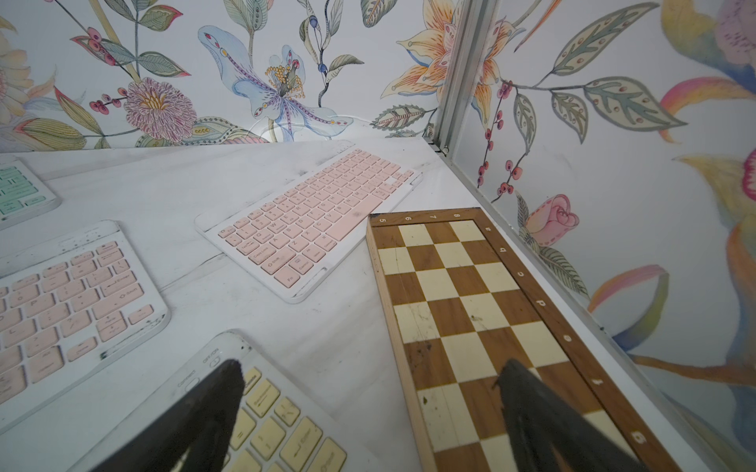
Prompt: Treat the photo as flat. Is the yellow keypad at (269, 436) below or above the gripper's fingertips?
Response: below

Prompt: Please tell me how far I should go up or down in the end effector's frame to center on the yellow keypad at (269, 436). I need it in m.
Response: down by 0.080

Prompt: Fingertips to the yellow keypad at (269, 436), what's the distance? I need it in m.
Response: 0.101

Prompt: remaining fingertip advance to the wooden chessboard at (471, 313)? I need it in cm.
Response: 8.0

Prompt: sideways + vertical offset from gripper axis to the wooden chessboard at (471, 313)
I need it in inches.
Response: right by 2.8, down by 1.9

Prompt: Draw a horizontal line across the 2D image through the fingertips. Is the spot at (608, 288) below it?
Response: no

